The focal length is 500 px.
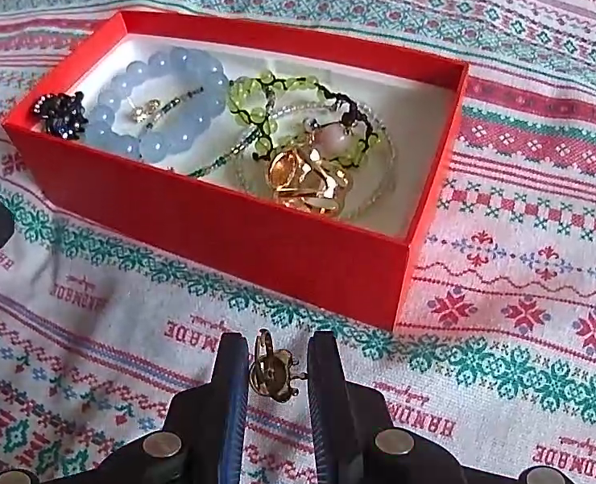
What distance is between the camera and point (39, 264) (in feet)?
0.70

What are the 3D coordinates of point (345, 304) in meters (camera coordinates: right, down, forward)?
(0.017, 0.023, 0.177)

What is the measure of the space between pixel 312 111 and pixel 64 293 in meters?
0.13

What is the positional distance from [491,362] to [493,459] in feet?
0.11

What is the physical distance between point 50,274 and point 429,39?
0.767 feet

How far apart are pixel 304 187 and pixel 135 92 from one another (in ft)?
0.35

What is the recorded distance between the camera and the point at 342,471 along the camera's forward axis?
7.1cm

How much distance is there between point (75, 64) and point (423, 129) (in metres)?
0.17

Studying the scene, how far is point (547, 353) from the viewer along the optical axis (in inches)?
6.27

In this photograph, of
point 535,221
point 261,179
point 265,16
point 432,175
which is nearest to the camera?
point 432,175

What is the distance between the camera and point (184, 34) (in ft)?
0.75

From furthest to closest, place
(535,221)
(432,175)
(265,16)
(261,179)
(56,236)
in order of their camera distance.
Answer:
(265,16)
(56,236)
(535,221)
(261,179)
(432,175)

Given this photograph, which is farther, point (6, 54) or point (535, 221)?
point (6, 54)

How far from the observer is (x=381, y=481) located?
0.07m

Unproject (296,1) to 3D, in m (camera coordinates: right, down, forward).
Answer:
(0.000, -0.151, 0.285)

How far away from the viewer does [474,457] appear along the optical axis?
147mm

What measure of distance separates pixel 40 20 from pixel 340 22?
237 mm

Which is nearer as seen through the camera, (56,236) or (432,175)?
(432,175)

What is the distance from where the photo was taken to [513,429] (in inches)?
5.90

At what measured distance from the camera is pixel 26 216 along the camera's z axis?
0.22 meters

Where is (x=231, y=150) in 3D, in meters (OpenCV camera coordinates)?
(-0.024, -0.033, 0.177)

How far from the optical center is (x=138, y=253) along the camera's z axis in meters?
0.21

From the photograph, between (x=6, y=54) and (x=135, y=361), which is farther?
(x=6, y=54)
